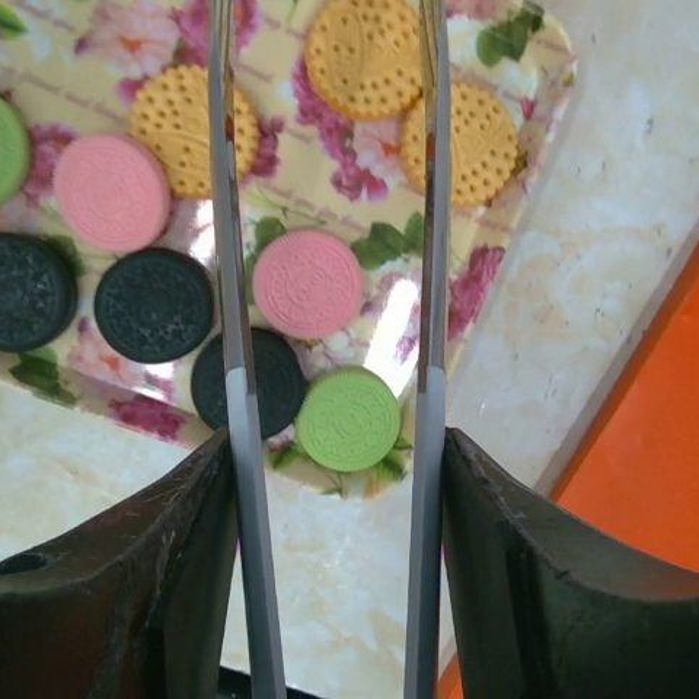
> Would the gripper still be short of the pink cookie after advancing 5.6 cm in the direction it points?
Yes
> how much to nudge the hand left or right for the pink cookie
Report lengths in centimeters.
left 1.7
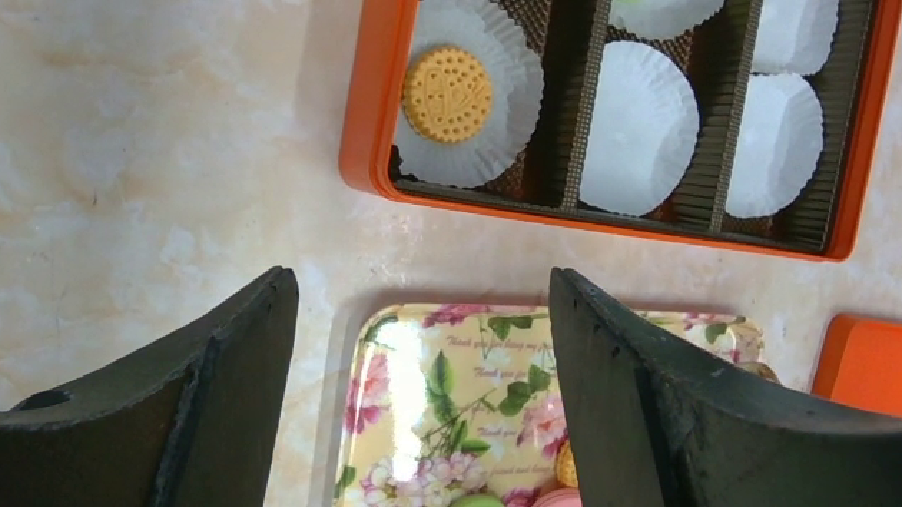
> Would the gripper still be short of the orange box @ (370, 72) after advancing 10 cm in the direction it points?
Yes
> how much to nudge the hand left or right for the orange box @ (370, 72)
Report lengths in centimeters.
left 2.3
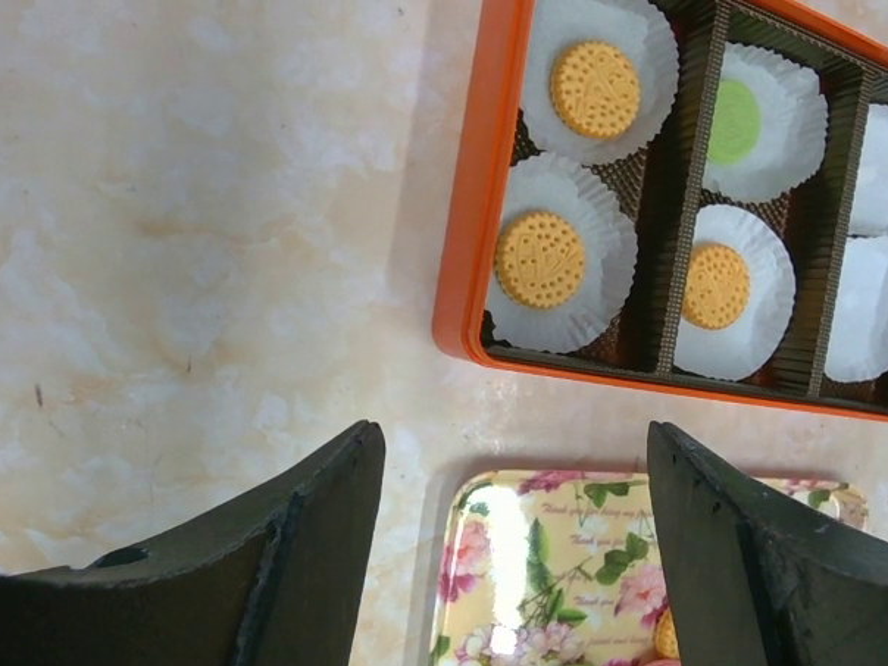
> Would the gripper still be short of the green cookie after advancing 40 cm in the direction it points?
No
> how much to nudge the hand left or right for the green cookie
Report lengths in centimeters.
right 12.6
